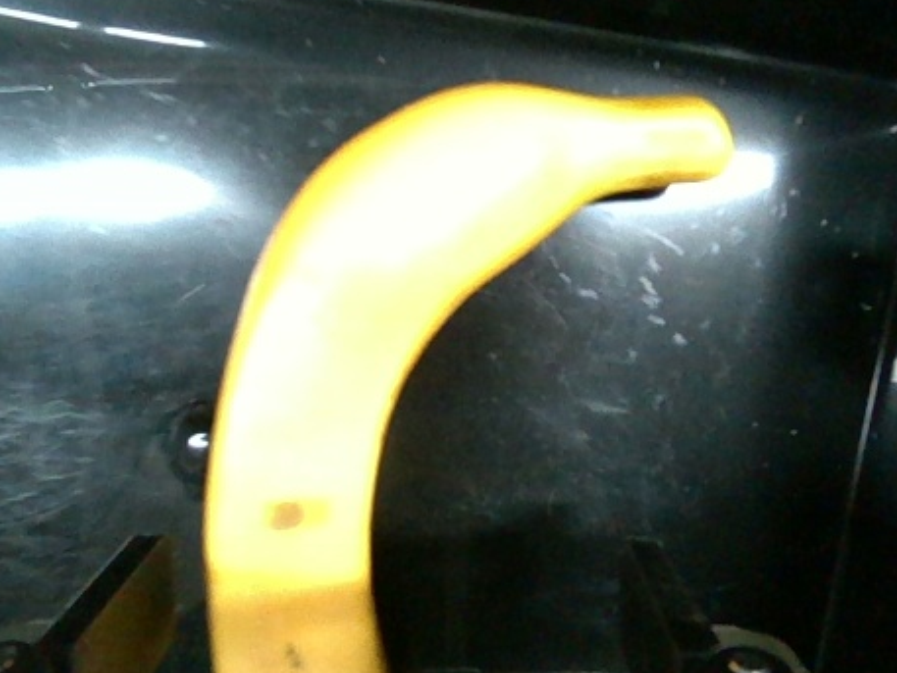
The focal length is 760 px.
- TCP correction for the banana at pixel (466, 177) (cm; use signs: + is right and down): [1.4, -8.5]
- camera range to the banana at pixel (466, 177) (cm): 13.4
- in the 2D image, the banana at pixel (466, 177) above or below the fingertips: above
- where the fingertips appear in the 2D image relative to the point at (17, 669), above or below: above
